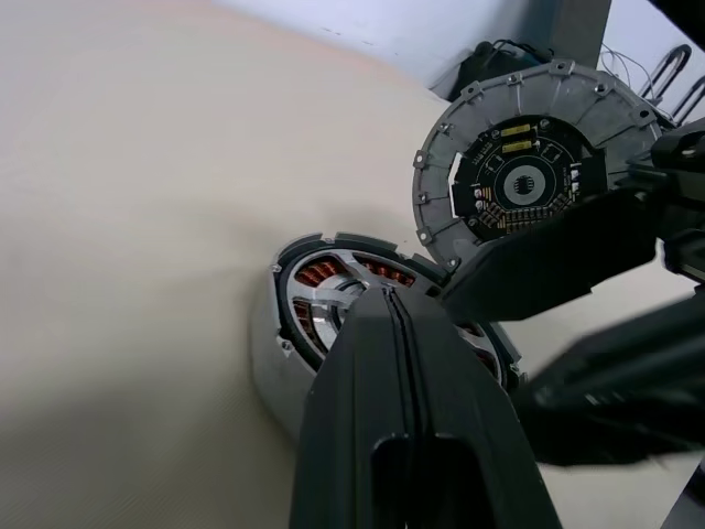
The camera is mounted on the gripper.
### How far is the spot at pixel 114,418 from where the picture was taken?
4.3 in or so.

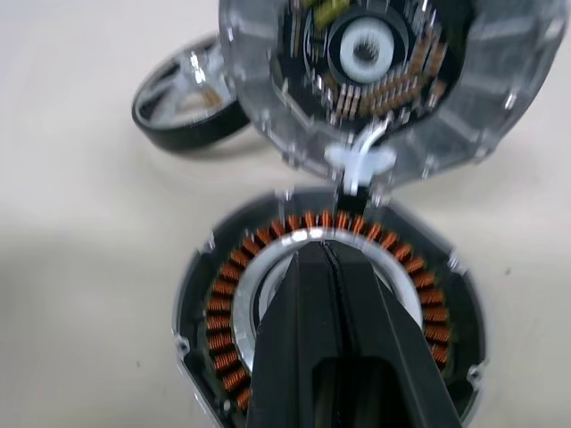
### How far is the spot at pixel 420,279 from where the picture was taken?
4.6 in or so.

